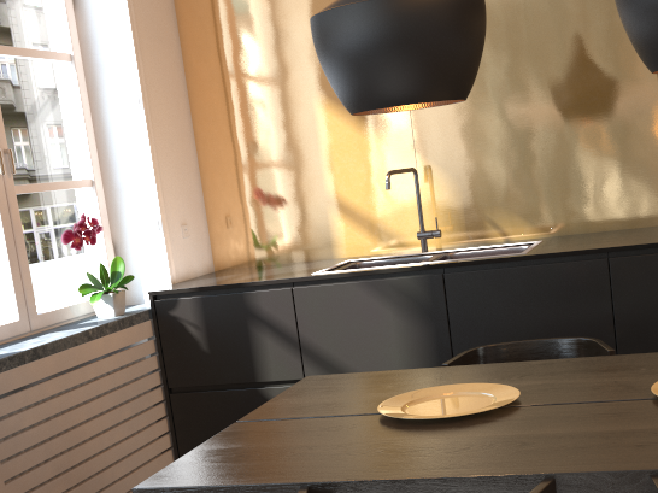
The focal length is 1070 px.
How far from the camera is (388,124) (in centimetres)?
484

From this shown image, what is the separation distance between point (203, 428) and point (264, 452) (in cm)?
217

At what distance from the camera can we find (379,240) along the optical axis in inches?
193

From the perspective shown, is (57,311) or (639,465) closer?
(639,465)

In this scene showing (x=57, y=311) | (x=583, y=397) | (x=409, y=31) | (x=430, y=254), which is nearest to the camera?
(x=409, y=31)

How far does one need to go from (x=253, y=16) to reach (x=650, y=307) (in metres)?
2.28

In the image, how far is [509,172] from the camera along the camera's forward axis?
4685 millimetres

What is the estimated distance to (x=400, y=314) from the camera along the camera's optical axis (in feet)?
13.7

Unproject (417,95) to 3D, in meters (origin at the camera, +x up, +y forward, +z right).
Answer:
(0.33, 2.41, 0.20)

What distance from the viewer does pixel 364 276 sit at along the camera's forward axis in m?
4.23

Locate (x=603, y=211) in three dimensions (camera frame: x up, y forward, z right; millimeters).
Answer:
(151, 4566, 1181)

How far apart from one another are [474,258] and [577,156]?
81cm

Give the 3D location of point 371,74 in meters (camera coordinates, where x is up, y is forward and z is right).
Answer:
(0.38, 2.40, 0.10)

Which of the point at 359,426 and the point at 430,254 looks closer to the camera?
the point at 359,426

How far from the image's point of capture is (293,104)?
16.3 ft

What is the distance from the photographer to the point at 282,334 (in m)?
4.35

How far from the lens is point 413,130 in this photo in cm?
481

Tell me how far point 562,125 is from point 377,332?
4.05 ft

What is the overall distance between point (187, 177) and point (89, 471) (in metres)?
1.58

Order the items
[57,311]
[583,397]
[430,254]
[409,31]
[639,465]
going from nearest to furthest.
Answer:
[639,465]
[409,31]
[583,397]
[57,311]
[430,254]

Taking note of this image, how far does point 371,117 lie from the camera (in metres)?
4.86

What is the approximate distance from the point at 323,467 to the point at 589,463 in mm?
562

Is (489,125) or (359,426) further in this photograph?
(489,125)
